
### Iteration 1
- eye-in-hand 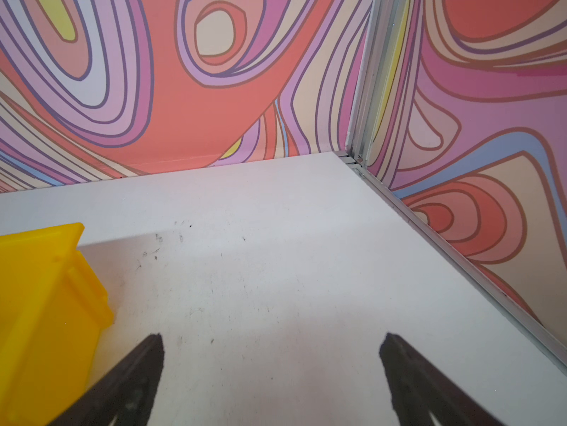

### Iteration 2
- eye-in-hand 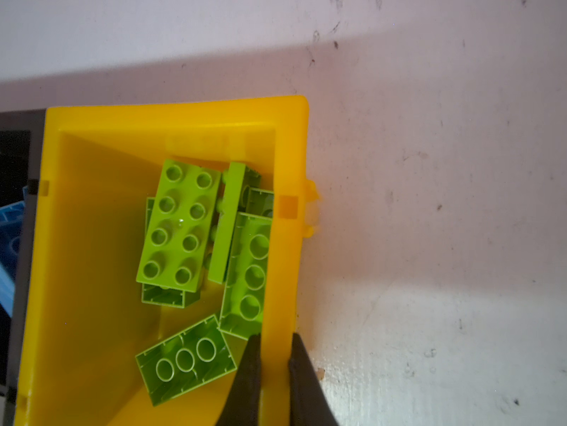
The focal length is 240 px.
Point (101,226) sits 128 millimetres from the camera.
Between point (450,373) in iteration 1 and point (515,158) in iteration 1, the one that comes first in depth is point (450,373) in iteration 1.
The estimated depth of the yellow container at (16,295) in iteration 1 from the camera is 175 millimetres.
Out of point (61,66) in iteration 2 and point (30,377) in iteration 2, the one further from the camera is point (61,66) in iteration 2.
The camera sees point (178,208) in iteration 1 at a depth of 317 millimetres.
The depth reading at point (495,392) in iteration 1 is 172 millimetres.
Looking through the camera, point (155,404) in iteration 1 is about 156 millimetres away.
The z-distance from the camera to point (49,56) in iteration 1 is 302 millimetres.
